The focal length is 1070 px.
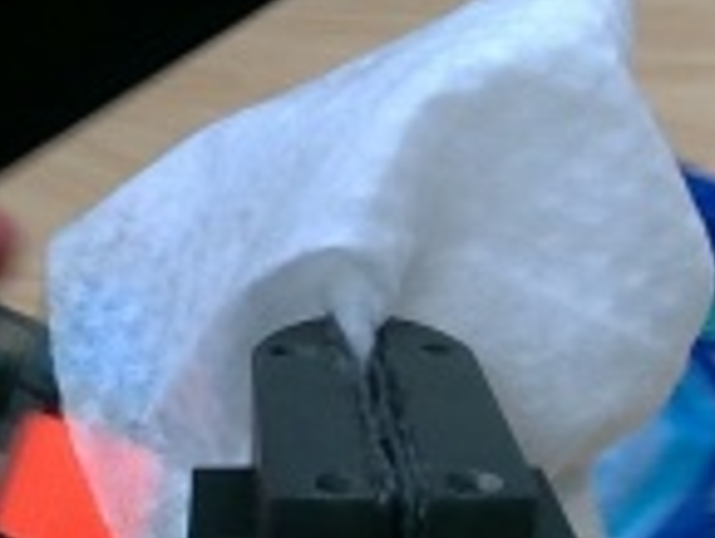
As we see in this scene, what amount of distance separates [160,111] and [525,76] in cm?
44.3

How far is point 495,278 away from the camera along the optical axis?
116 mm

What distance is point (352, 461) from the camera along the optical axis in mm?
81

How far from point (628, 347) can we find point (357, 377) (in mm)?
38

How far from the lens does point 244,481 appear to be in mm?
87

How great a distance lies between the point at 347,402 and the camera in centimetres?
9.0

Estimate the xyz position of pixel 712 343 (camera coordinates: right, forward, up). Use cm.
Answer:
(9.2, 28.7, -2.0)

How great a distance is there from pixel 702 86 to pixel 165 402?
1.141 feet

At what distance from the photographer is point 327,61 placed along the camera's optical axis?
0.531 meters

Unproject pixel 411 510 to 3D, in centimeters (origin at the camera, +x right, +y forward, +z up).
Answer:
(0.4, 7.7, -1.8)

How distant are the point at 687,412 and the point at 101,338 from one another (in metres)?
0.179

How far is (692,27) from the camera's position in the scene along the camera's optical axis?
459mm

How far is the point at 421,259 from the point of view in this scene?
113 mm

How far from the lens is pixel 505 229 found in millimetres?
117

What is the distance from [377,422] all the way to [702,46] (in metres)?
0.391

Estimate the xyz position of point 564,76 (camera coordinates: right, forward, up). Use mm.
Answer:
(21, 117, 20)

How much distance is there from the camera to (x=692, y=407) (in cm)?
26.5

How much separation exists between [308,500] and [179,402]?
41 millimetres
